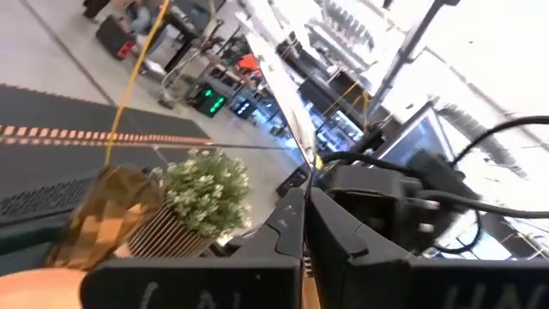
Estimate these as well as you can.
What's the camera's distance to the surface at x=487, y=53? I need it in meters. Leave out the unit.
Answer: 3.035
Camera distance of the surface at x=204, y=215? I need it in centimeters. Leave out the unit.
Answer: 43.6
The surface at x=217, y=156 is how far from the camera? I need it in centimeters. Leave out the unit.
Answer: 49.3
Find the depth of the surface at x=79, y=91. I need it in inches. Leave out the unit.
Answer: 98.5
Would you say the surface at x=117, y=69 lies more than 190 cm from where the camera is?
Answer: Yep
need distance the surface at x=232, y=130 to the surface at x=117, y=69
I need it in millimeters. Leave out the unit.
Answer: 2157
